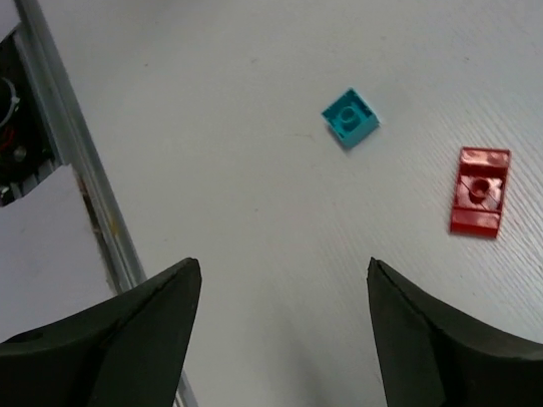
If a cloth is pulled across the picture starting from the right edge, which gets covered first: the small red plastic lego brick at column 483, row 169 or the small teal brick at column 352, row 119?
The small red plastic lego brick
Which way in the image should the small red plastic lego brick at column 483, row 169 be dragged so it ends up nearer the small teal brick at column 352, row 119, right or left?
Left
